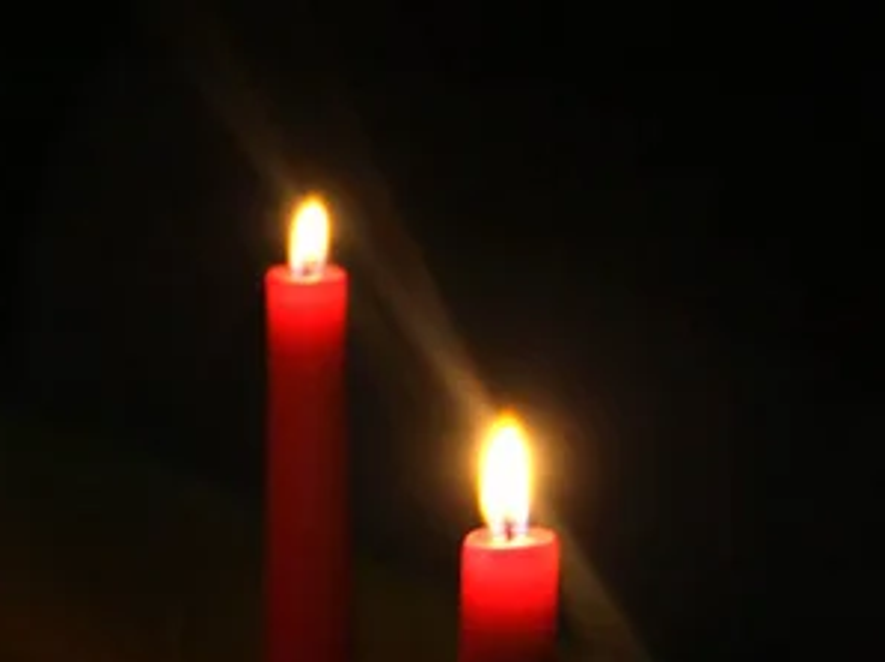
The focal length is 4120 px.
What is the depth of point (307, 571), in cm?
105.5
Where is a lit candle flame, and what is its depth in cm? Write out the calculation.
Pixel: (506, 479)
Opposite edges: (506, 417), (506, 538)
Size in pixels = 538 - 417 = 121 px
True size ≈ 2.7 cm
Depth = focal length * true size / size in pixels = 4120 * 2.7 / 121 = 91.9 cm
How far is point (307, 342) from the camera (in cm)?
104.5
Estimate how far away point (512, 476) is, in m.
0.903
